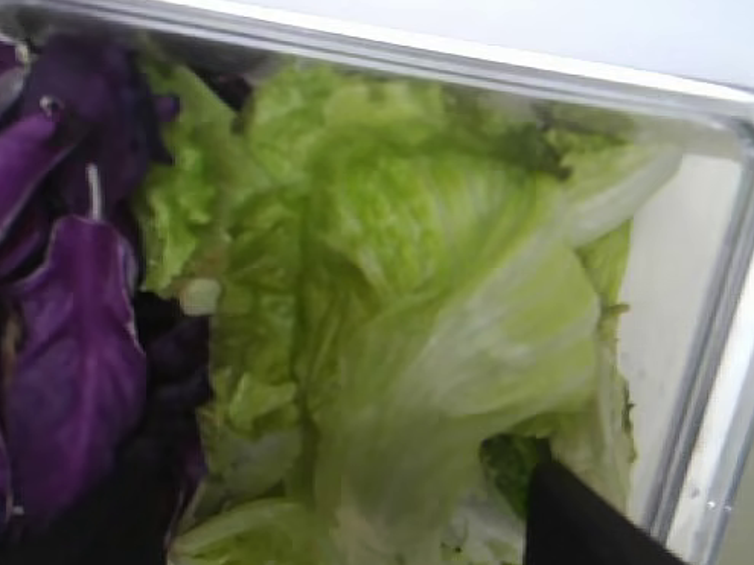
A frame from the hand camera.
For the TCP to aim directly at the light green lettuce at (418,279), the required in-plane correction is 1.3 centimeters right and 3.4 centimeters up.
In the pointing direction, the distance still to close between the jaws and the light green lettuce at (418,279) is 2.2 centimeters.
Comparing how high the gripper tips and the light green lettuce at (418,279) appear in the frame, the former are lower.
